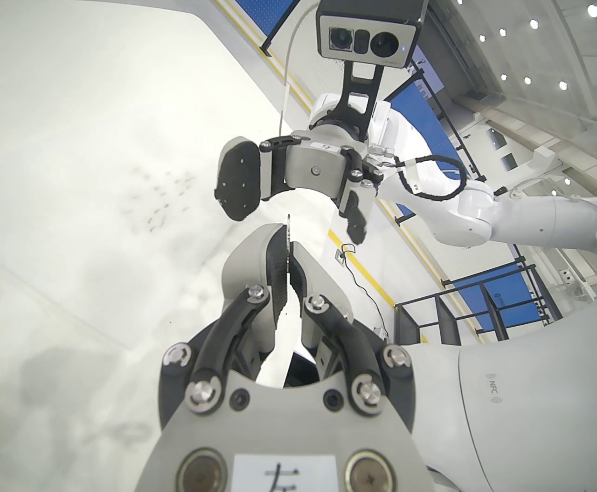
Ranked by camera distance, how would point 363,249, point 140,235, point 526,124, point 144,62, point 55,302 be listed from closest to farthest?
point 55,302, point 140,235, point 144,62, point 363,249, point 526,124

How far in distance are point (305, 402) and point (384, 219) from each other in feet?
11.52

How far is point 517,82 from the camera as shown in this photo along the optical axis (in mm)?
3549

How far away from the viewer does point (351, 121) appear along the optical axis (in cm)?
22.4

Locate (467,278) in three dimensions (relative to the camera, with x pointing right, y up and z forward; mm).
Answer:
(3059, -561, 3714)

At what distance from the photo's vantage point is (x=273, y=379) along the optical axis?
11.45 inches

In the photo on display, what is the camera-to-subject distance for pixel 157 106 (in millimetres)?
315

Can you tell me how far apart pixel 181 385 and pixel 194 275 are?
212 mm

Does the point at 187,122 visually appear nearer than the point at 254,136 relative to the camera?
Yes

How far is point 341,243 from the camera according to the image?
2109 millimetres

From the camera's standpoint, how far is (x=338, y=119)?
226 millimetres

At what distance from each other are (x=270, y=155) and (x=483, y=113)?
568.6 cm

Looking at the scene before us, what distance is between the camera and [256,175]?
0.18 metres

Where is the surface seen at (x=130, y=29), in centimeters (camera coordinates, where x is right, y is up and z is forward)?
(-26.2, 35.9, 33.3)

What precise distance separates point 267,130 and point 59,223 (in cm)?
44.7

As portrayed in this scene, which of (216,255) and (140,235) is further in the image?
(216,255)

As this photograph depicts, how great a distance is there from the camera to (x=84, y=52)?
260 mm

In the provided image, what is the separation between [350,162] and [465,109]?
5.34 m

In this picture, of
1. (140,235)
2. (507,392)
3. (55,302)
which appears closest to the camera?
(55,302)

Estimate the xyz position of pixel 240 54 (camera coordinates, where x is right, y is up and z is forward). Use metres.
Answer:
(-0.500, 1.968, 2.199)

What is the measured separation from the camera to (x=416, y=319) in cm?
249.4

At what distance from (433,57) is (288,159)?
525.8cm

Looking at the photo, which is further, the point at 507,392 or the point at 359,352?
the point at 507,392
